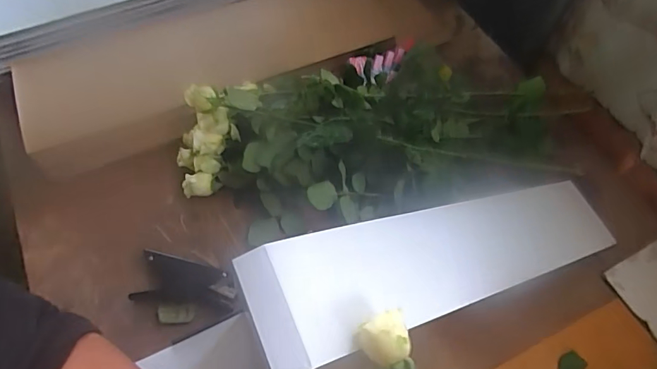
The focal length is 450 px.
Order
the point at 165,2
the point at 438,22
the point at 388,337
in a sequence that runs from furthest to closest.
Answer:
the point at 438,22 → the point at 165,2 → the point at 388,337

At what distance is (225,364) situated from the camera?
562 millimetres

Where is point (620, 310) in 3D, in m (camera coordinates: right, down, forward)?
(0.417, 0.180, 0.640)

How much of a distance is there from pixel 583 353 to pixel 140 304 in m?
0.608

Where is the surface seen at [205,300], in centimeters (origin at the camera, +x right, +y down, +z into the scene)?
(-17.0, 16.0, 61.8)

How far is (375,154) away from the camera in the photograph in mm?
701

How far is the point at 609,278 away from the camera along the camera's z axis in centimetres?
66.5

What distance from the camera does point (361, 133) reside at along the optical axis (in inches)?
26.95

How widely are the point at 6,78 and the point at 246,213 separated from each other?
480 millimetres

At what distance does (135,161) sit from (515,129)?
627mm

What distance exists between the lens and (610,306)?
2.114ft

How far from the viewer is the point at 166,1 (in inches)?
33.22

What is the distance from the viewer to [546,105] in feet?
2.455

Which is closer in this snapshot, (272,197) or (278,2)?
(272,197)

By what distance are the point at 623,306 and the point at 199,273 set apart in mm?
609

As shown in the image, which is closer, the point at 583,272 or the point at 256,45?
the point at 583,272

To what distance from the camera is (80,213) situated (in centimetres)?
68.1

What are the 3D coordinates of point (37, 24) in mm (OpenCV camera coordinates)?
(-487, -267, 750)

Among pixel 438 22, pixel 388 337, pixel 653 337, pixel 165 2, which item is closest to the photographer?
pixel 388 337

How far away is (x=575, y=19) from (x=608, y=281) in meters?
0.444

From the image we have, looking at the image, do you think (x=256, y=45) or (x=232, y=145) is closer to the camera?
(x=232, y=145)

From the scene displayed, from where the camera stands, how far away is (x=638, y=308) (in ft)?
2.117

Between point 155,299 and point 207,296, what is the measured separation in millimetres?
72
